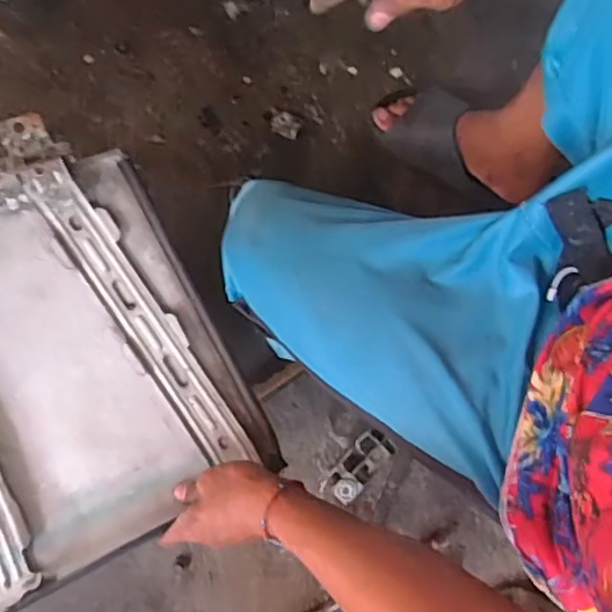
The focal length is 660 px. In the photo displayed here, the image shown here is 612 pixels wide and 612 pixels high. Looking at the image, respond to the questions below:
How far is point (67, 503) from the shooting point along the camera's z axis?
2.085 feet

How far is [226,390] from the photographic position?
683mm

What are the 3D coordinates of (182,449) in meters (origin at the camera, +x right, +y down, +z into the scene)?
(-0.124, 0.144, 0.664)

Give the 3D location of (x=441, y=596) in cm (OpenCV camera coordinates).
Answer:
(8.7, 18.7, 42.5)

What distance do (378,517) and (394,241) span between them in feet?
1.219

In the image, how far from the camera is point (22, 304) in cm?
67.7

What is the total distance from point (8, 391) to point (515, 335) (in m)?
0.489

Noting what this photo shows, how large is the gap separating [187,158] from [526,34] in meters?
0.508

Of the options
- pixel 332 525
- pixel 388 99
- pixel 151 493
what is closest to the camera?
pixel 332 525

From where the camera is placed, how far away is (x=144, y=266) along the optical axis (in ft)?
2.245

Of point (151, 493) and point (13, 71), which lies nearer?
point (151, 493)

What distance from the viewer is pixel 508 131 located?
77.9 cm

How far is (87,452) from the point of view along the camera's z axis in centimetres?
65.4

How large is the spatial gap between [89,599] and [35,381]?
0.919 feet

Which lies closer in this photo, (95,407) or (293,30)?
(95,407)

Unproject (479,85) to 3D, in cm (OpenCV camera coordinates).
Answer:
(25.7, -32.7, 98.3)

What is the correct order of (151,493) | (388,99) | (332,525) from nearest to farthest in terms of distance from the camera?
1. (332,525)
2. (151,493)
3. (388,99)

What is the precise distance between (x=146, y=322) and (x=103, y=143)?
0.348 metres

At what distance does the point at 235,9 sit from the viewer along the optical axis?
0.946 m

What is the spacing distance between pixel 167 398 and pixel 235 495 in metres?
0.142

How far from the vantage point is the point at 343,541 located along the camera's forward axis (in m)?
0.489

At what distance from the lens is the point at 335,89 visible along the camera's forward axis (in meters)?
0.929
